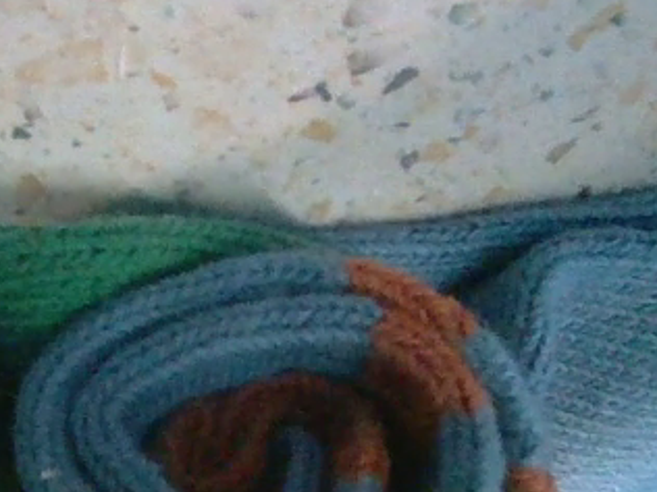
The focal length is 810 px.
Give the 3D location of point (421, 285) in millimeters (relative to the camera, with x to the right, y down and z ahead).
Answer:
(8, 3, 73)

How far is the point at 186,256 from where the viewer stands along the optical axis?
0.067m

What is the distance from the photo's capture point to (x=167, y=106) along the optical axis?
0.205 ft

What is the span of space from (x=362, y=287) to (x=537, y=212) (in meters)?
0.020

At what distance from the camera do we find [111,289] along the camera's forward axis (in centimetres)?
6.7

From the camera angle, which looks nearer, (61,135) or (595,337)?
(61,135)

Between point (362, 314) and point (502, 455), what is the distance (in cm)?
1.6

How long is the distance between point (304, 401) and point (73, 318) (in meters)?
0.022

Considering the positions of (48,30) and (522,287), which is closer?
(48,30)

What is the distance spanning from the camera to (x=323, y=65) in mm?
64

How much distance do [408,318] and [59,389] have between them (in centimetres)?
3.0

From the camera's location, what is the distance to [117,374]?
6.5 centimetres

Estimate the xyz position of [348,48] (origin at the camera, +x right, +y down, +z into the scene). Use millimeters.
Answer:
(1, -15, 63)

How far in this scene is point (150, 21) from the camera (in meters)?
0.057

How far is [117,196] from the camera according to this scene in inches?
2.66

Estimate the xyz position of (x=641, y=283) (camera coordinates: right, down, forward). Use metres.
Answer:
(0.029, 0.003, 0.081)

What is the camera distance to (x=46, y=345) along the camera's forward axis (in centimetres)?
6.7

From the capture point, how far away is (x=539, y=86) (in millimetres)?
71

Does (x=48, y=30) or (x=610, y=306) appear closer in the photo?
(x=48, y=30)

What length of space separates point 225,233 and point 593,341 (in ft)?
0.128

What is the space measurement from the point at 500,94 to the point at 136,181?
0.103 feet
